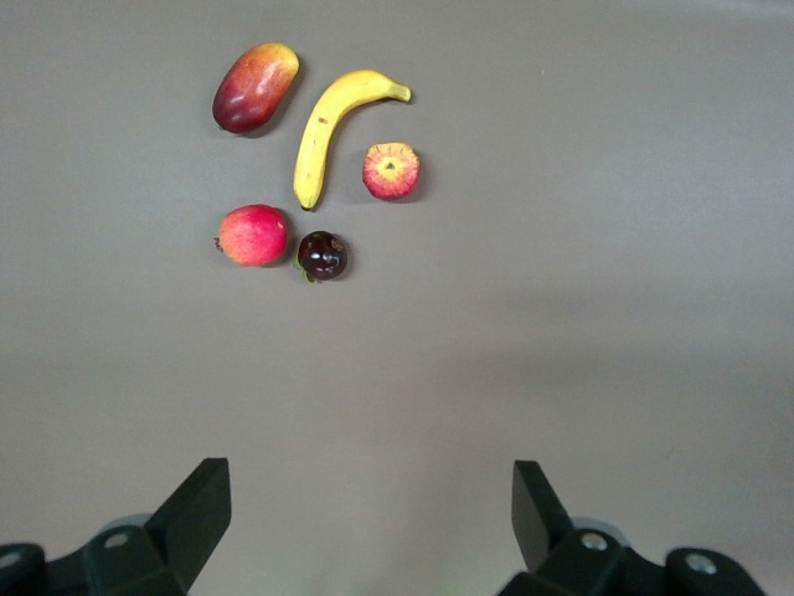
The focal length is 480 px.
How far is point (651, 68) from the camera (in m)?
0.583
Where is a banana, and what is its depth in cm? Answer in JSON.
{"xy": [360, 87], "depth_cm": 56.5}
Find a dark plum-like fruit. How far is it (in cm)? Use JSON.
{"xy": [320, 251], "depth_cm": 57.4}
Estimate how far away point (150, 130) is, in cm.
60.7
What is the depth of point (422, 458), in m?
0.661
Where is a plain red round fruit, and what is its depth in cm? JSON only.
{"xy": [252, 236], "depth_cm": 56.1}
